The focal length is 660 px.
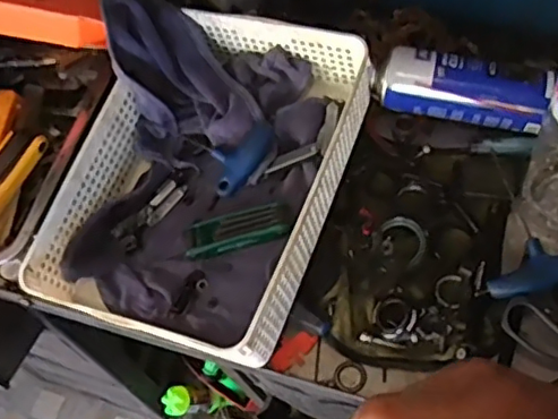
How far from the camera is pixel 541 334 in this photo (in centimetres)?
58.0

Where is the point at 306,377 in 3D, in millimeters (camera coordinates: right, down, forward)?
(26, 160, 624)

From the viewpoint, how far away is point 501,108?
65.2 centimetres

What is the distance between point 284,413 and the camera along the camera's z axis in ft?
2.777

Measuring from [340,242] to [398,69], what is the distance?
0.187m

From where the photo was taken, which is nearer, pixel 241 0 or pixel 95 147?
pixel 95 147

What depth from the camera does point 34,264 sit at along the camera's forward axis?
64.0 centimetres

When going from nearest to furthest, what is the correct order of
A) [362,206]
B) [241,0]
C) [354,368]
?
[354,368] < [362,206] < [241,0]

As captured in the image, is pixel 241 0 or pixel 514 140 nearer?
pixel 514 140

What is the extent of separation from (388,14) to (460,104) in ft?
0.488

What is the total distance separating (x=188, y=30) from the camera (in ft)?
2.301

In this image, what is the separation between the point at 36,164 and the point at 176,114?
0.493ft

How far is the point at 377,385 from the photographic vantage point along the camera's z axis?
0.600m

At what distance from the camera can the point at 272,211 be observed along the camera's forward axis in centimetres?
64.2

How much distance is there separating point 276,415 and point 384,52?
1.544 ft

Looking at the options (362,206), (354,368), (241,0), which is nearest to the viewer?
(354,368)

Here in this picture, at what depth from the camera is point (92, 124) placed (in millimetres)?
680

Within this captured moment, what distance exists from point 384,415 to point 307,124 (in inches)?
20.00

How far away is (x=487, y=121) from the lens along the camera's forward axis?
66.7 centimetres

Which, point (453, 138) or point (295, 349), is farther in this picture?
point (453, 138)

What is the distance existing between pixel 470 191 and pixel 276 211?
196 mm

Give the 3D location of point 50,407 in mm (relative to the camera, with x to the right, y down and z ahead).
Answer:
(-524, 455, 1532)

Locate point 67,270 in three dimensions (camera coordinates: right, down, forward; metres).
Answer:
(-0.207, 0.060, 0.658)
